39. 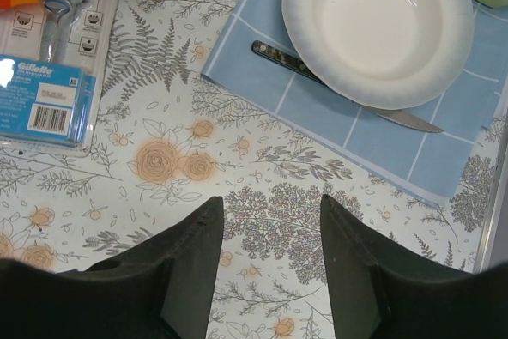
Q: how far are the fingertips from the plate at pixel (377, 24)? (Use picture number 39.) About 30.5 cm from the plate at pixel (377, 24).
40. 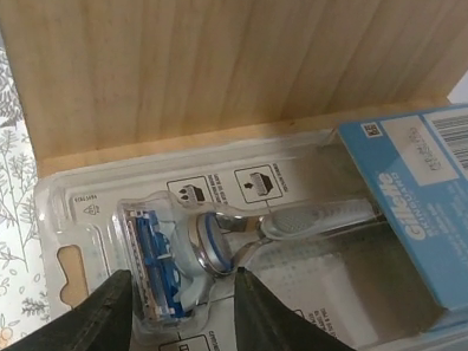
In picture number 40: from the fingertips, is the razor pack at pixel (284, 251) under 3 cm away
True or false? false
